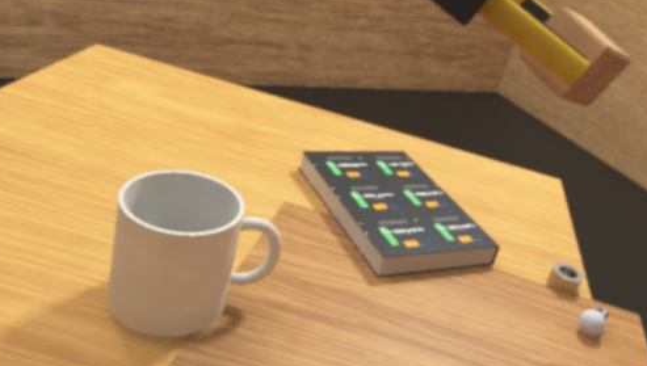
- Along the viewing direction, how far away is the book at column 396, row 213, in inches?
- 28.2 inches
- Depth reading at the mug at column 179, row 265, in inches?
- 19.6 inches
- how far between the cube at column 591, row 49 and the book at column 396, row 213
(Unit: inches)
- 18.3 inches
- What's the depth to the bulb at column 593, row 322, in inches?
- 24.5 inches
